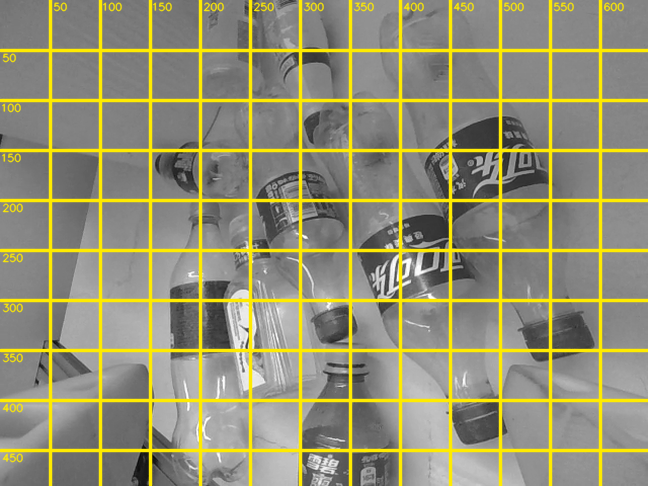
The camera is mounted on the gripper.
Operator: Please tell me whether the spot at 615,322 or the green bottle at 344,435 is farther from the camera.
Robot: green bottle at 344,435
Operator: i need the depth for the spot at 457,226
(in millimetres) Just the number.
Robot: 224
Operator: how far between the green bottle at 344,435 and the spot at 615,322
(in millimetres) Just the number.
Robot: 169
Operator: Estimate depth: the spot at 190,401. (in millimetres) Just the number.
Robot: 335
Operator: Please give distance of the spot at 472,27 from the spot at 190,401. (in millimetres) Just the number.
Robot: 372
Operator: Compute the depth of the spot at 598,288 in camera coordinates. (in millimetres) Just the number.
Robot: 222
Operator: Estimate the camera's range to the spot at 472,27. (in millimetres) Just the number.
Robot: 293
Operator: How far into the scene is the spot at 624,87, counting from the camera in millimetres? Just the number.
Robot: 229
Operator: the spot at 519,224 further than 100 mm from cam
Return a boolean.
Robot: True
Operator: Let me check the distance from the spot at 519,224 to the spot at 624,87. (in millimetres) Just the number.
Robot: 111
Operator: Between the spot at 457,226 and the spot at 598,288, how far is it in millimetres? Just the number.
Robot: 87
